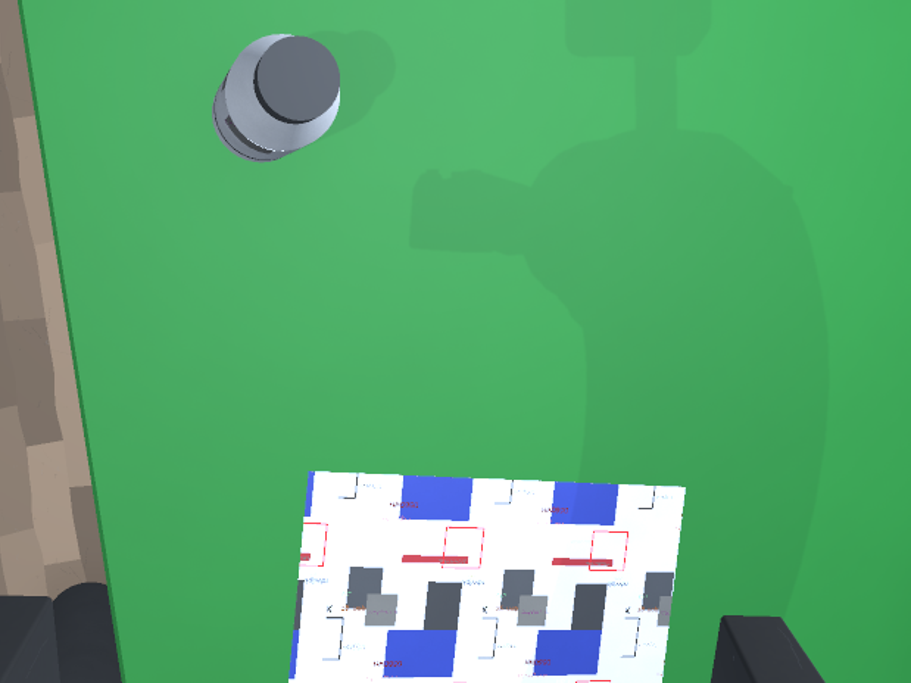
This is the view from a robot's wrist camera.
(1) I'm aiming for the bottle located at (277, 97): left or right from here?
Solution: I'd say left.
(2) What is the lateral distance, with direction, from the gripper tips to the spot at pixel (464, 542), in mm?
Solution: 30 mm right, more or less.
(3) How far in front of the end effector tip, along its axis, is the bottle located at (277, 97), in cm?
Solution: Looks like 28 cm.
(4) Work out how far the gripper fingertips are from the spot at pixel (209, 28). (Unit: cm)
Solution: 41 cm in a straight line.
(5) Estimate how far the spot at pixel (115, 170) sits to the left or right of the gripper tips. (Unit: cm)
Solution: Roughly 13 cm left for the spot at pixel (115, 170).
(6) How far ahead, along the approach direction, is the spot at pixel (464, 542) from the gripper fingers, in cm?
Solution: Around 37 cm forward.
